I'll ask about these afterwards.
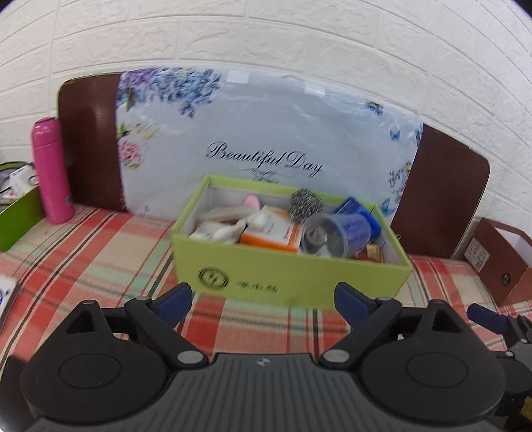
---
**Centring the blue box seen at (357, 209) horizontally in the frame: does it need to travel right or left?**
left

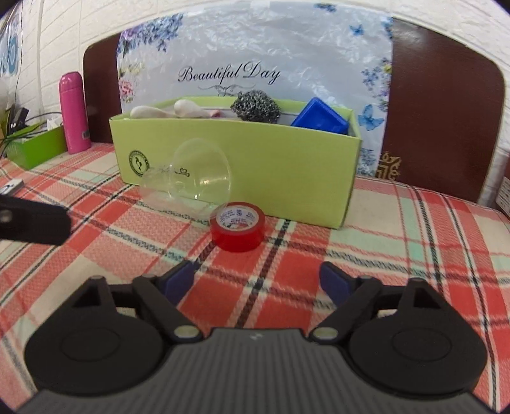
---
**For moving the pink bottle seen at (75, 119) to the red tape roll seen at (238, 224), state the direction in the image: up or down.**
down

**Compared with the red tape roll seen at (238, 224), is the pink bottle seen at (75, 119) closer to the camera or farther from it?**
farther

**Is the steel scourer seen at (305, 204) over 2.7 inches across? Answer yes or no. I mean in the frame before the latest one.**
no

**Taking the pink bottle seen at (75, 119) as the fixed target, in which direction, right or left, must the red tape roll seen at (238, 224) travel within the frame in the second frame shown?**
left

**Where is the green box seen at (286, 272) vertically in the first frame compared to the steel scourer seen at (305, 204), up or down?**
down

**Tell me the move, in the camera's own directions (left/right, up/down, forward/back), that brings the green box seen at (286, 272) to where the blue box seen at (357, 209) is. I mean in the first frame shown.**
right 4.3 inches; up 2.8 inches; forward 2.8 inches

